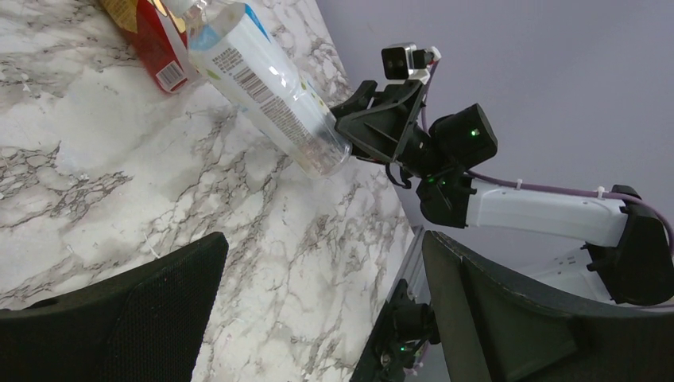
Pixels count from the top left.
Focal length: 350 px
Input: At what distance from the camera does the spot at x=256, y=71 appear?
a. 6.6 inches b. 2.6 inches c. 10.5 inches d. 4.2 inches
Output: c
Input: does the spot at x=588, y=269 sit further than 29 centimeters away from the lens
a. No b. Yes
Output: b
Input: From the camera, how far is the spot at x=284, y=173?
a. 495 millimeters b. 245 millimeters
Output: a
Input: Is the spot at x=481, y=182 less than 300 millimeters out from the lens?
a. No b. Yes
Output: a
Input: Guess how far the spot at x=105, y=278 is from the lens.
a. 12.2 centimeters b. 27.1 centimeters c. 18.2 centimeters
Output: b
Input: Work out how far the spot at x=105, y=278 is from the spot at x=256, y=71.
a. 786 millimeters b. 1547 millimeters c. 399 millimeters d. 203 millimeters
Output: d
